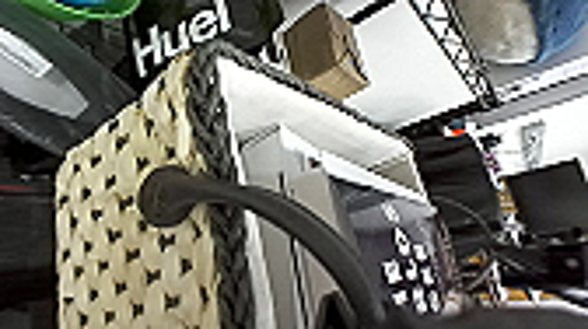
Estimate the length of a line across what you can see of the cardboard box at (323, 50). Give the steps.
Real size: about 19.6 cm
Edge pixels: (295, 22), (360, 87)
Size in pixels = sqrt((360 - 295)^2 + (87 - 22)^2) = 92 px
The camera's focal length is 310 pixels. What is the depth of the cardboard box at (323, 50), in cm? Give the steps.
Distance from the camera = focal length * real size / size in pixels = 310 * 19.6 / 92 = 66.0 cm
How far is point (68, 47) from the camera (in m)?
0.405
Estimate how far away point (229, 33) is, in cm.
42.2
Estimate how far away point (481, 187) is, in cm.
130.0
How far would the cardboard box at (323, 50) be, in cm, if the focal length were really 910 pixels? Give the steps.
Distance from the camera = focal length * real size / size in pixels = 910 * 19.6 / 92 = 193.9 cm
